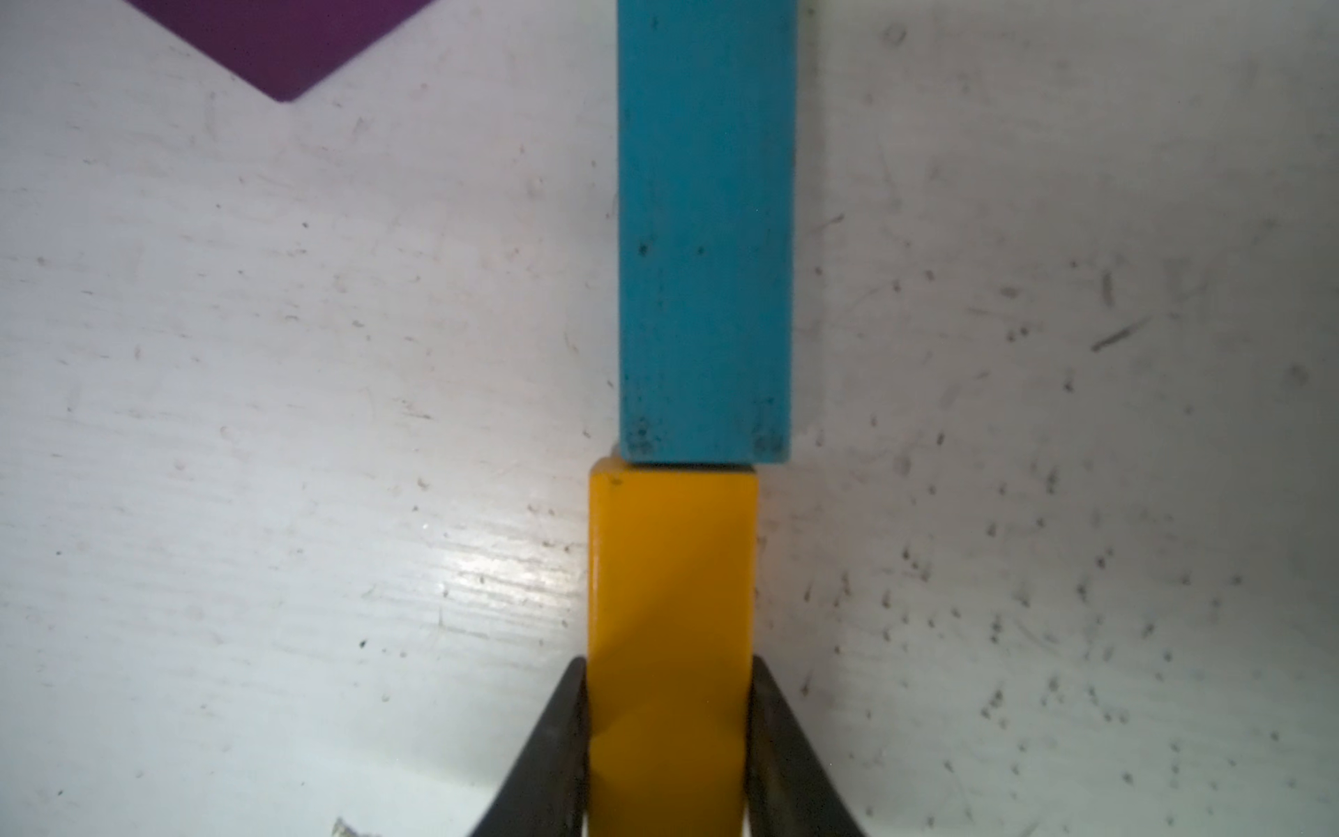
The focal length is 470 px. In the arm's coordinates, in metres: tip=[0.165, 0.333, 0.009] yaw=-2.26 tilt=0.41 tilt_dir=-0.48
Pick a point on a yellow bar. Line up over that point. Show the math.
Yellow bar: at (671, 566)
Spot straight below the gripper: (668, 681)
Gap right in the image: about 0.001 m
Gap up in the image: about 0.027 m
Image right, in the arm's axes = (cos(yaw), sin(yaw)) = (cos(-2.26), sin(-2.26)) = (-0.636, -0.772)
Image up, in the arm's axes = (-sin(yaw), cos(yaw)) = (0.772, -0.636)
Move = gap right * image right + gap up * image up = 0.001 * (-0.636, -0.772) + 0.027 * (0.772, -0.636) = (0.020, -0.018) m
Goal = tip + move = (0.165, 0.333) + (0.020, -0.018) = (0.185, 0.315) m
Distance to move = sqrt(0.020^2 + (-0.018)^2) = 0.027 m
Already lined up (within 0.02 m)? 0.027 >= 0.02, so no
